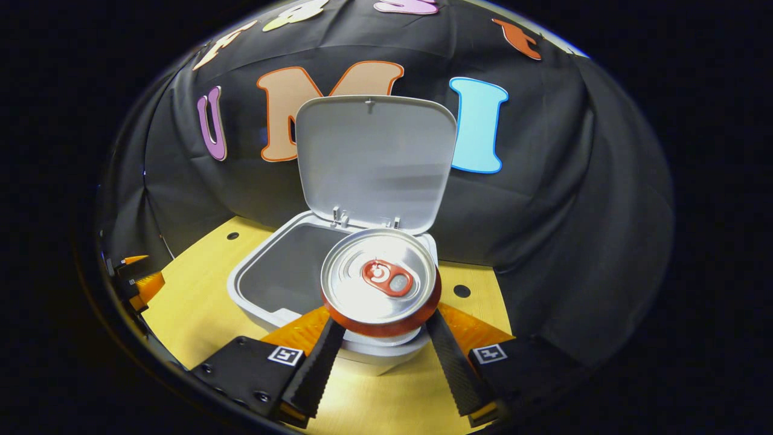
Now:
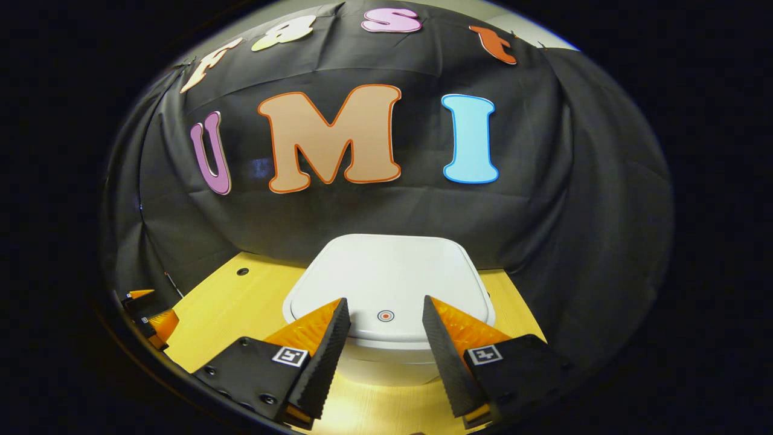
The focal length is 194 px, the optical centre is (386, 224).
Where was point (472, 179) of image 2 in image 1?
[471, 167]
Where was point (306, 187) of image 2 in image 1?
[296, 157]
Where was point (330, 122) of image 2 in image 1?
[325, 95]
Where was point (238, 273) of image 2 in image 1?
[228, 237]
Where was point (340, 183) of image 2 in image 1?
hidden
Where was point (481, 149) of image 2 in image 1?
[485, 137]
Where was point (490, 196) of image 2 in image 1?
[488, 188]
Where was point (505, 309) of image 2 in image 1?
[483, 308]
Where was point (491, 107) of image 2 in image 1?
[505, 96]
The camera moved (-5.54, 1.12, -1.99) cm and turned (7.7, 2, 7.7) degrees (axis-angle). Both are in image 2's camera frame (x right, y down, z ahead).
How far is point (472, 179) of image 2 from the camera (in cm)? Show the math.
In image 1: (471, 167)
Lens distortion: too large to triangulate
Estimated depth ≈ 46.6 cm
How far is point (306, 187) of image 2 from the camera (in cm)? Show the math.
In image 1: (296, 157)
Lens distortion: too large to triangulate
Estimated depth ≈ 46.8 cm
